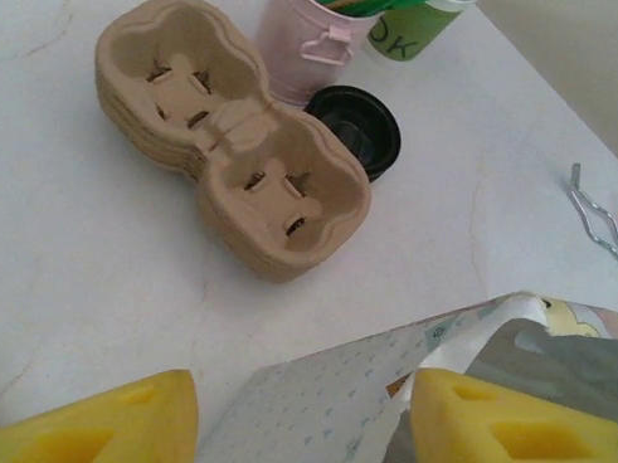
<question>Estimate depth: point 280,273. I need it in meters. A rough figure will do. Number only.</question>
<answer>0.33</answer>
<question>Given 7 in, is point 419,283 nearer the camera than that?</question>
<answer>nope</answer>
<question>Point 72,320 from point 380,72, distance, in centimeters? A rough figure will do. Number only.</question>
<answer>38</answer>
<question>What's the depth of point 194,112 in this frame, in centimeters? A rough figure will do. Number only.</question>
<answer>37</answer>
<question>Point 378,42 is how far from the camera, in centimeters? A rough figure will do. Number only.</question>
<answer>50</answer>
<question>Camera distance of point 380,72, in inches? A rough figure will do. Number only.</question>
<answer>20</answer>
